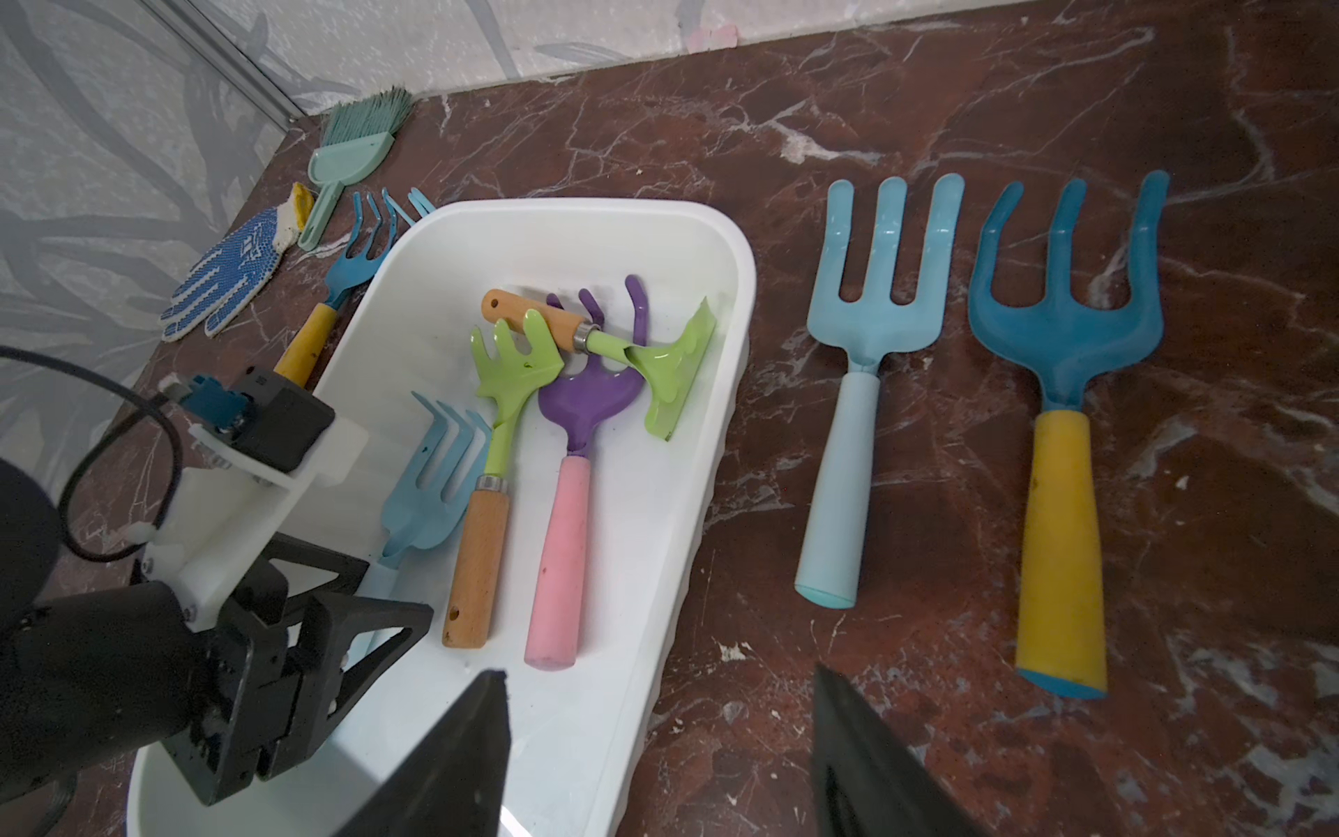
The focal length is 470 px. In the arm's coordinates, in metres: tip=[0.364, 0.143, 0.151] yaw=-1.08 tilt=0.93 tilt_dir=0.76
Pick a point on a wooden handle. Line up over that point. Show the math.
Wooden handle: at (485, 518)
Spot straight below the gripper: (763, 665)
Error right in the picture: about -0.148 m
Error up in the picture: about 0.070 m
Picture right, in the arm's axes = (cos(yaw), sin(yaw)) = (cos(-1.08), sin(-1.08)) = (0.471, -0.882)
Picture up, in the arm's axes = (-sin(yaw), cos(yaw)) = (0.882, 0.471)
Move = error right * picture right + error up * picture up = -0.148 * (0.471, -0.882) + 0.070 * (0.882, 0.471) = (-0.008, 0.164) m
New position = tip + move = (0.364, 0.143) + (-0.008, 0.164) = (0.356, 0.307) m
Distance to move = sqrt((-0.008)^2 + 0.164^2) = 0.164 m
Lined up already (within 0.02 m)? 0.164 >= 0.02, so no
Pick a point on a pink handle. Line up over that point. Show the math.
Pink handle: at (555, 617)
Spot straight below the gripper: (763, 665)
Error right in the picture: about -0.096 m
Error up in the picture: about 0.020 m
Picture right, in the arm's axes = (cos(yaw), sin(yaw)) = (cos(-1.08), sin(-1.08)) = (0.471, -0.882)
Picture up, in the arm's axes = (-sin(yaw), cos(yaw)) = (0.882, 0.471)
Move = error right * picture right + error up * picture up = -0.096 * (0.471, -0.882) + 0.020 * (0.882, 0.471) = (-0.028, 0.094) m
New position = tip + move = (0.364, 0.143) + (-0.028, 0.094) = (0.336, 0.237) m
Distance to move = sqrt((-0.028)^2 + 0.094^2) = 0.098 m
Lined up already (within 0.02 m)? 0.098 >= 0.02, so no
